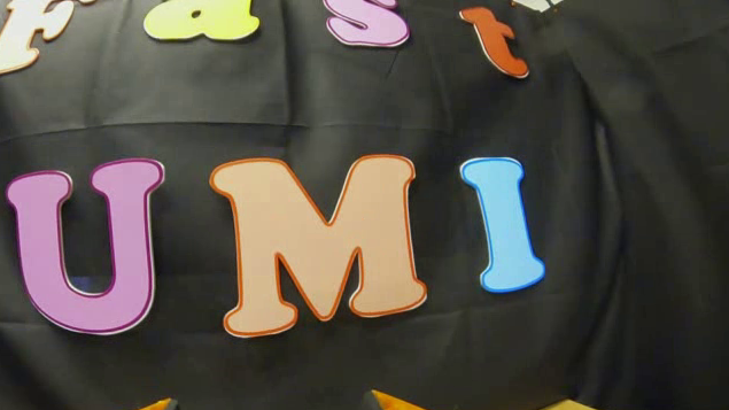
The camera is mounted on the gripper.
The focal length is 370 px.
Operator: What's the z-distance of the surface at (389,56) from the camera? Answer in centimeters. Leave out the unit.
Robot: 69.6
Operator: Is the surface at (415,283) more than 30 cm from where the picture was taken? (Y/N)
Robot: Y
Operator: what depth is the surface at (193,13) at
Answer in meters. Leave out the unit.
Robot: 0.603
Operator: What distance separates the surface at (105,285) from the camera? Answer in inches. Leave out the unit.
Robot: 17.5
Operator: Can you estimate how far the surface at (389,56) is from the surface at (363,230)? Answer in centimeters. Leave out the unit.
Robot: 40.6
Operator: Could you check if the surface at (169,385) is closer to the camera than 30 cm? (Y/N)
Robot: N
